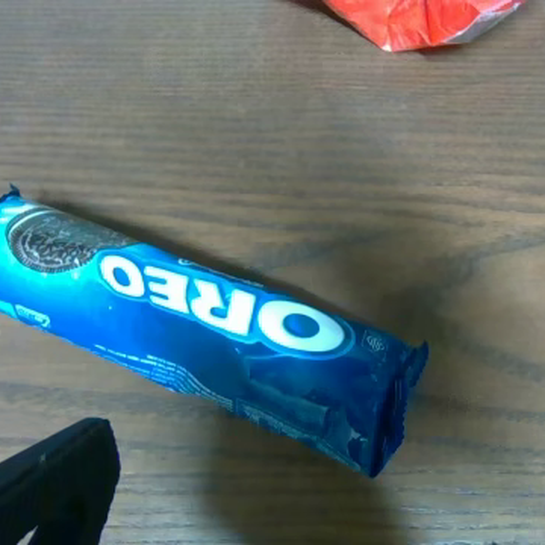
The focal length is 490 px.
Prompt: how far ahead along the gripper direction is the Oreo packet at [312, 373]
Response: About 5.7 cm

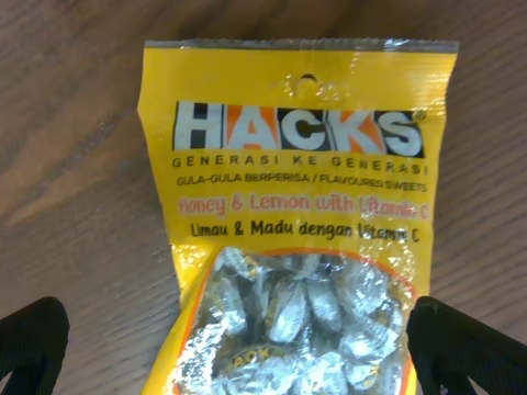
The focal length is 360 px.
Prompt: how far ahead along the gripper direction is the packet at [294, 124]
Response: About 4.8 cm

